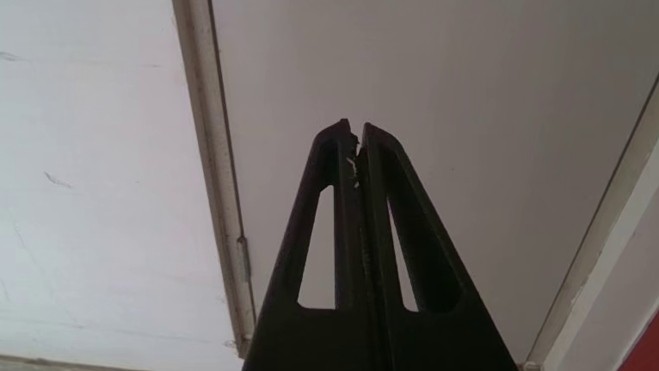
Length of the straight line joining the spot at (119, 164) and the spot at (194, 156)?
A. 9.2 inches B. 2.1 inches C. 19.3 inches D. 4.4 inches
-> D.
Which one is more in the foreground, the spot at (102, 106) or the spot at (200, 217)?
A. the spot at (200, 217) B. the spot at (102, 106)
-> B.
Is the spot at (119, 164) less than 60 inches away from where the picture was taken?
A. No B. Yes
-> B.
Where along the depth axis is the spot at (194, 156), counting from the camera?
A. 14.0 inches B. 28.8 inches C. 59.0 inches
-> B.
